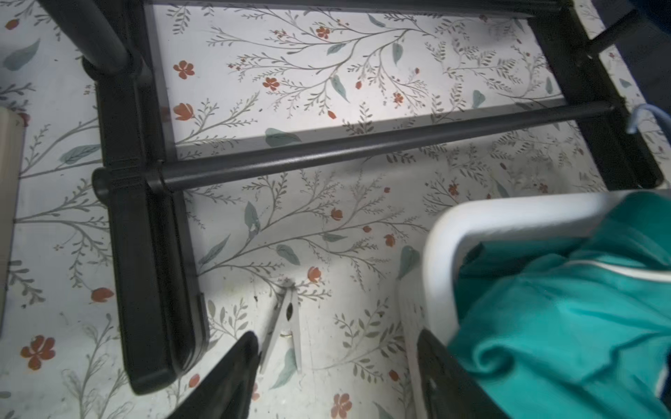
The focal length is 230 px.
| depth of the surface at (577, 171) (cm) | 32.2 |
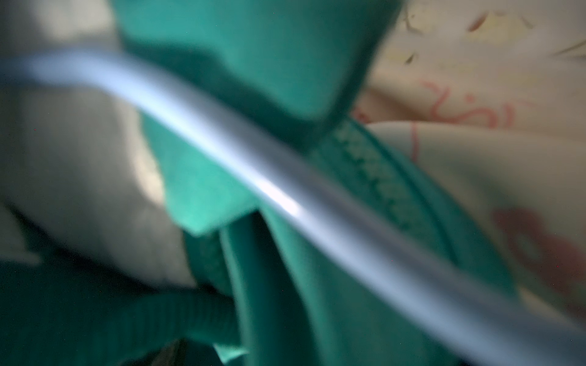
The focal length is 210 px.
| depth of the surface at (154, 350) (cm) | 6.7 |
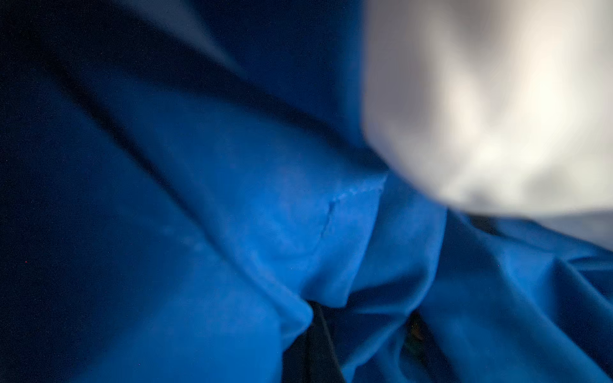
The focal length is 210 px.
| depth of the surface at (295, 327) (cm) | 7.7 |
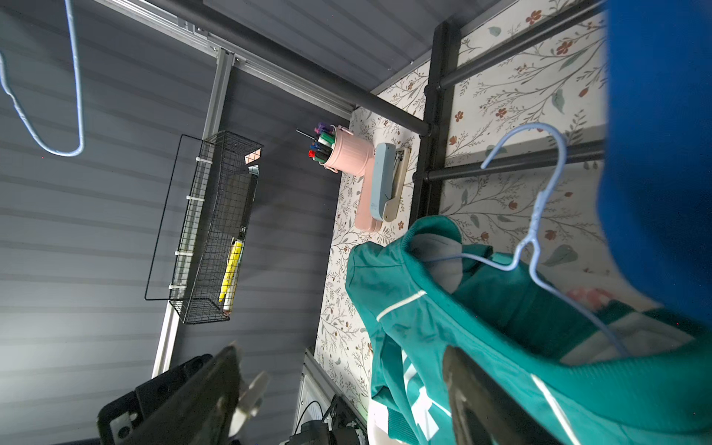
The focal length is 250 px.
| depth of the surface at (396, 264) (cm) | 26.8 |
